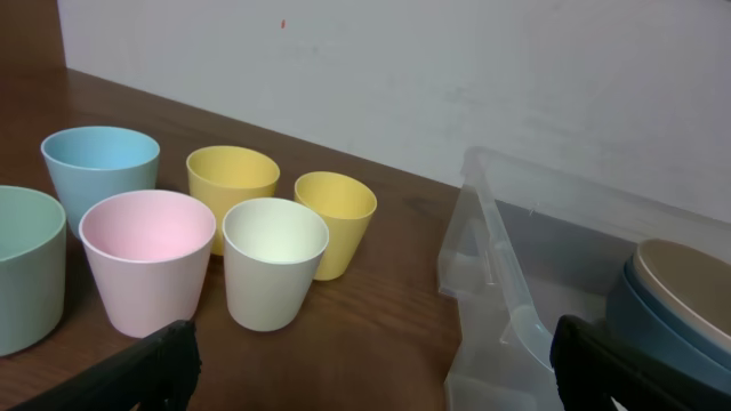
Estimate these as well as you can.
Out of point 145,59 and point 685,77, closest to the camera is point 685,77.
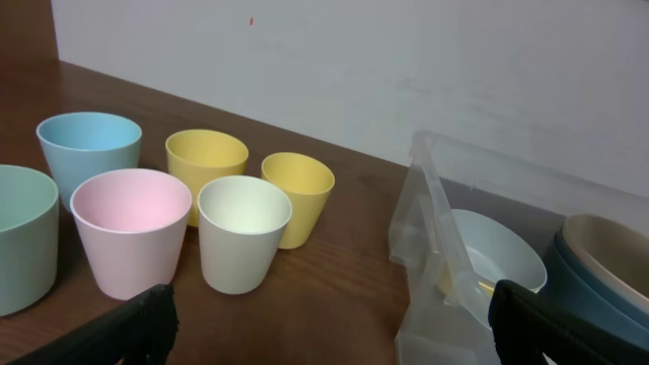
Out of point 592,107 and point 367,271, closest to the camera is point 367,271.
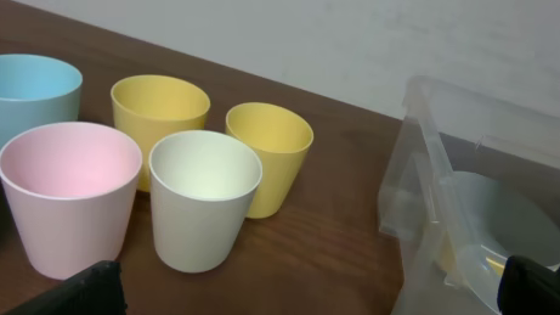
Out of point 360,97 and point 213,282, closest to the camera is point 213,282.
